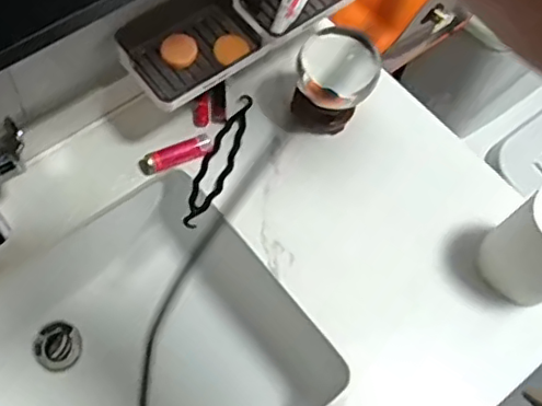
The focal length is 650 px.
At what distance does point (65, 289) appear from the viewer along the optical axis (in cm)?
78.2

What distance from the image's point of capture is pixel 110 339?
31.99 inches

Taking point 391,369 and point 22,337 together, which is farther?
point 22,337

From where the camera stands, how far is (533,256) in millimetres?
723

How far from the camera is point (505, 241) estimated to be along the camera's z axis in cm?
72.8

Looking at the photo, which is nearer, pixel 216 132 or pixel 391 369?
pixel 391 369

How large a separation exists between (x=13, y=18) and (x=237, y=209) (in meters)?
0.31

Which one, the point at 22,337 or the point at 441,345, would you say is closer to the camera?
the point at 441,345

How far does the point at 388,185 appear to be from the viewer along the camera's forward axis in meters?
0.76

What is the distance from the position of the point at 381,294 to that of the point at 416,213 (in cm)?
10.8

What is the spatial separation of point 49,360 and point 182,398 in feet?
0.59

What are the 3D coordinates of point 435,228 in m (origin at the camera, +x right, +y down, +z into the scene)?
(0.177, 0.026, 0.751)

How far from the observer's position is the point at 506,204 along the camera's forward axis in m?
0.76

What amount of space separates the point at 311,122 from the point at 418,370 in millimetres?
285

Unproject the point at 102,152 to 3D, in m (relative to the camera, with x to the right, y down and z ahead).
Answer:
(-0.191, -0.057, 0.718)

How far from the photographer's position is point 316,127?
2.513ft

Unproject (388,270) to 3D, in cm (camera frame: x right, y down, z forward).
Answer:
(12.1, 7.0, 72.2)

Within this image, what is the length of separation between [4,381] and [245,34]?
49.1 centimetres

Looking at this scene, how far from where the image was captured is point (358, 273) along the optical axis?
71.1 centimetres

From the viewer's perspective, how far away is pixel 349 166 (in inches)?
30.10

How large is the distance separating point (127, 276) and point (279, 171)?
0.24 m
